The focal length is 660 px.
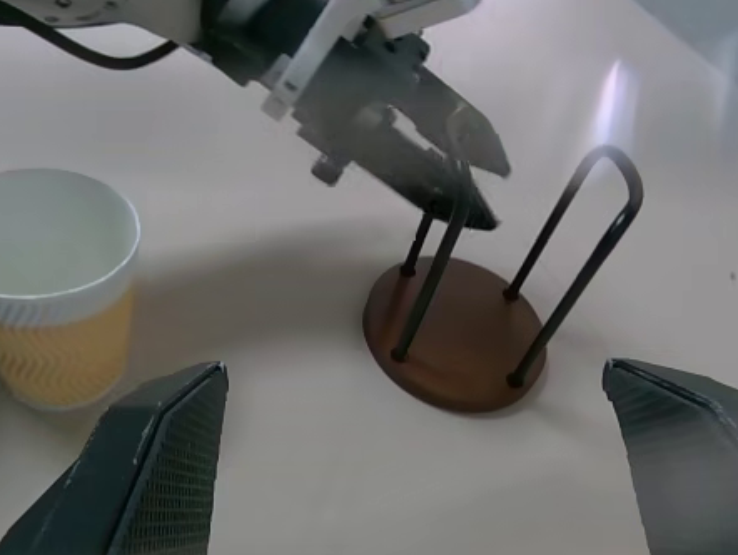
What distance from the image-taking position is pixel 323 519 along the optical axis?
28.0 cm

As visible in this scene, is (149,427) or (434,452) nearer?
(149,427)

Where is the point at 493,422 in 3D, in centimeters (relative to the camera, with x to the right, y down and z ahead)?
(6.4, 7.5, 33.7)

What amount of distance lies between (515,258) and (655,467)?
341 millimetres

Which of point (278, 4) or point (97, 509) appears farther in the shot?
point (278, 4)

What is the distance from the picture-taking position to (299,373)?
0.329m

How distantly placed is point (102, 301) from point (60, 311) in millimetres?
16

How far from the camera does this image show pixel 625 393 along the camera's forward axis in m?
0.097

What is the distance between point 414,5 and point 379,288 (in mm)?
165

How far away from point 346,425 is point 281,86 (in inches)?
6.20

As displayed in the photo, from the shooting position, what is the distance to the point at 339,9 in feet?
0.845

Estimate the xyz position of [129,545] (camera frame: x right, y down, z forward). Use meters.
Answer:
(-0.023, 0.026, 0.062)

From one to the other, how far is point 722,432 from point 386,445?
0.249m

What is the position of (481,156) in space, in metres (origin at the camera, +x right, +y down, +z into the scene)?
(0.053, -0.057, 0.319)

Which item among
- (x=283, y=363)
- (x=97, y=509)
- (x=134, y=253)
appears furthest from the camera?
(x=283, y=363)

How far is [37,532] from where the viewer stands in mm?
60

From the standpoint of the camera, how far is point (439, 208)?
1.091ft

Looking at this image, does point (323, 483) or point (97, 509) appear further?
point (323, 483)

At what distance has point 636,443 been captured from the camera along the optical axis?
9.2cm

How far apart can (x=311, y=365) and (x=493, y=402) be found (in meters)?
0.096

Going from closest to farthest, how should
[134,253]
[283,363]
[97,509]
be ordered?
[97,509] → [134,253] → [283,363]

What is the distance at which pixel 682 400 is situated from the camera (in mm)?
82

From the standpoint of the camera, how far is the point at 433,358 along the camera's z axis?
13.74 inches
